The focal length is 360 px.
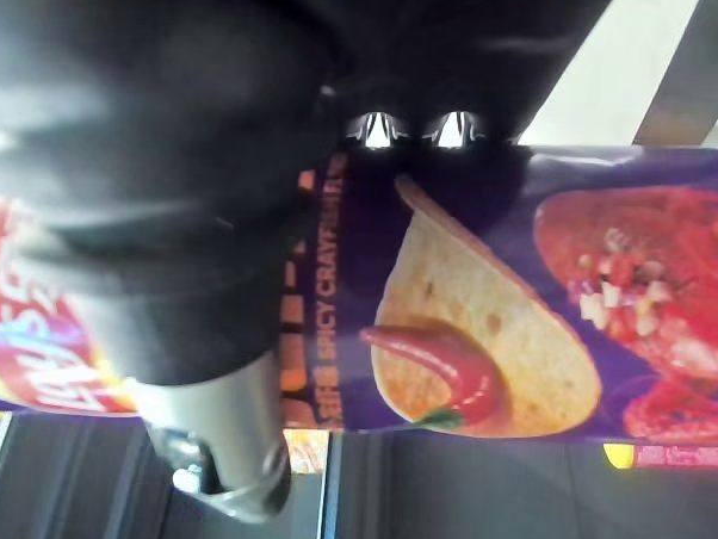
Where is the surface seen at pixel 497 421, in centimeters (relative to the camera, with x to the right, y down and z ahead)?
(2.9, 3.2, 7.5)

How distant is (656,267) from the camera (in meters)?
0.068

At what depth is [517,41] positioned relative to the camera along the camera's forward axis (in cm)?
6.1

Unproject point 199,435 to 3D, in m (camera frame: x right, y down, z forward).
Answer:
(-0.028, 0.029, 0.060)

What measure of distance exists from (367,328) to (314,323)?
1.1 cm

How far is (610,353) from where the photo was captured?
7.0 cm

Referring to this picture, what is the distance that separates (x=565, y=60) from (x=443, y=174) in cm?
2.8

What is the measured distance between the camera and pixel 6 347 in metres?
0.074

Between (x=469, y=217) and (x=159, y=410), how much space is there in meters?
0.067

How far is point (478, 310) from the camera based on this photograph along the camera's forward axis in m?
0.071

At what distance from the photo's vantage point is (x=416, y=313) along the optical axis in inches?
2.79

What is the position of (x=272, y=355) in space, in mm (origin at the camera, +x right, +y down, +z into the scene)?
(-16, 16, 64)

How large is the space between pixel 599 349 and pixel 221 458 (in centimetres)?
7.4

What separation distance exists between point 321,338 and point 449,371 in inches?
1.03

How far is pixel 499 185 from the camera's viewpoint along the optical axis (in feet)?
0.243

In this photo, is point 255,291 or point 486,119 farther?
point 486,119

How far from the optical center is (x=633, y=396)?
72 mm

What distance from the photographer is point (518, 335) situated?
7.1cm
